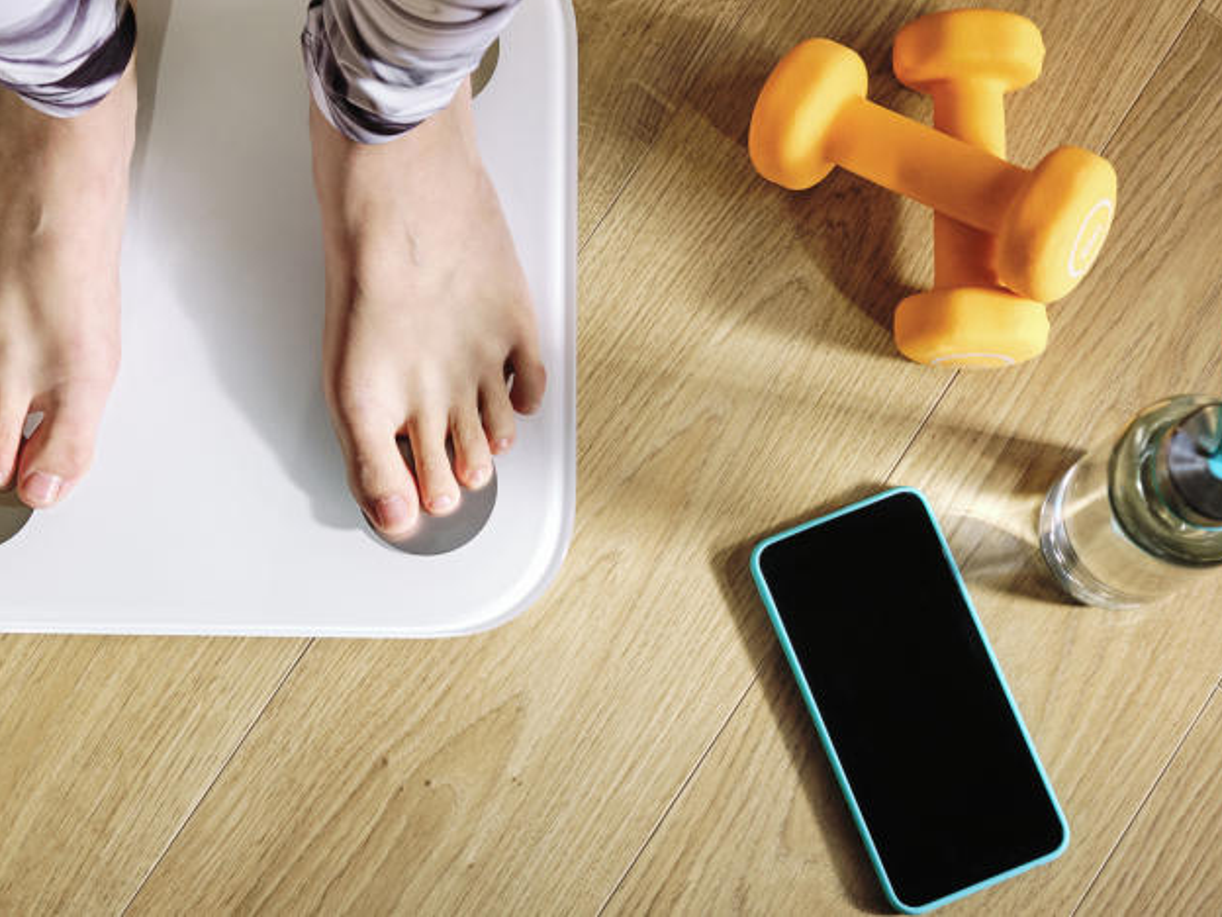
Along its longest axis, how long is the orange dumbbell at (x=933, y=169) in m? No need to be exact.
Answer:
Approx. 0.15 metres.
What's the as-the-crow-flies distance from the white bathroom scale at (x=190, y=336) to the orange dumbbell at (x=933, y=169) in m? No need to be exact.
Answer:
Approx. 0.30 metres.
